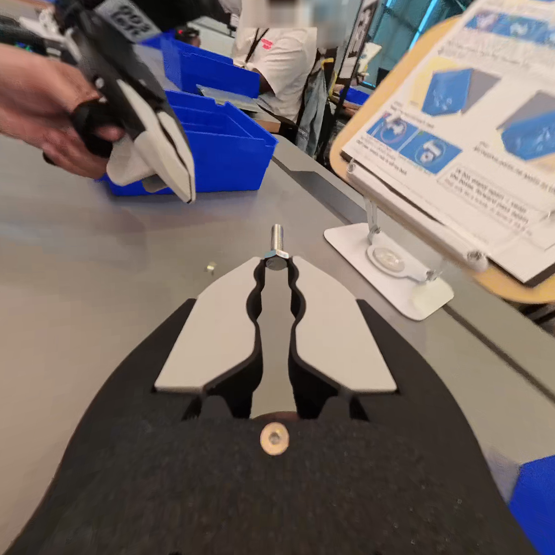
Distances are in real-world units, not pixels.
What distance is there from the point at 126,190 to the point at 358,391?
41.4 cm

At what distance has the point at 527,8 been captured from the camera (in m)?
0.26

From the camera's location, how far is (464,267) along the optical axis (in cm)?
25.9

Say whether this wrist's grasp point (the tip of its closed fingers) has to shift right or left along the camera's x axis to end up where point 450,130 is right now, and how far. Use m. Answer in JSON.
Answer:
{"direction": "right", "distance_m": 0.211}

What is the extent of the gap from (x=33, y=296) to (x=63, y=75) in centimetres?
19.2

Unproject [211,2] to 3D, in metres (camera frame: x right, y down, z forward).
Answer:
(-0.053, -0.220, 0.186)

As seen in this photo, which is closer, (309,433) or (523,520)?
(309,433)

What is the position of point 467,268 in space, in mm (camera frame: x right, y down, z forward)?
(211, -10, 258)

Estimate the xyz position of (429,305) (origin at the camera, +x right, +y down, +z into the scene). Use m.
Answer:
(0.248, 0.045, 0.380)

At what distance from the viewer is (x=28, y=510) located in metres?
0.14

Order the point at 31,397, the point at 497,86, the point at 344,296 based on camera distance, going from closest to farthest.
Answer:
the point at 344,296
the point at 31,397
the point at 497,86

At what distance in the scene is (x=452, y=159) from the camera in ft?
0.91

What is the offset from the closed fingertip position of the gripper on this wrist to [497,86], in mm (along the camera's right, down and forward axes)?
(251, -207, 122)

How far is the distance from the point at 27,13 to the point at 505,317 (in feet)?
6.13

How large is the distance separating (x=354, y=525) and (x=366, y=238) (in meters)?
0.49

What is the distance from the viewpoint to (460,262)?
25.9 cm

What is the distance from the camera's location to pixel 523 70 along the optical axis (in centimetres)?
25.5

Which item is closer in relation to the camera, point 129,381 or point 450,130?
point 129,381

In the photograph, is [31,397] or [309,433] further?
[31,397]

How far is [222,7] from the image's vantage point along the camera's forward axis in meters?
1.21

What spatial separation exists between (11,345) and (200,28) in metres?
5.09

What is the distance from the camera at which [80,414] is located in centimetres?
17.2

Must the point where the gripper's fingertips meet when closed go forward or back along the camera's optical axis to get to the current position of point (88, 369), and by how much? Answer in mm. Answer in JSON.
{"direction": "forward", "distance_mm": 49}

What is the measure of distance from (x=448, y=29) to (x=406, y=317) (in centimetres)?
38.9

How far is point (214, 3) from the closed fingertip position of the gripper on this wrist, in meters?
0.22

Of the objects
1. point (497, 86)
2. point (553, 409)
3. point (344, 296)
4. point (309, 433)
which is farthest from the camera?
point (553, 409)

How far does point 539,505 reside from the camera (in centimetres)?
18.1
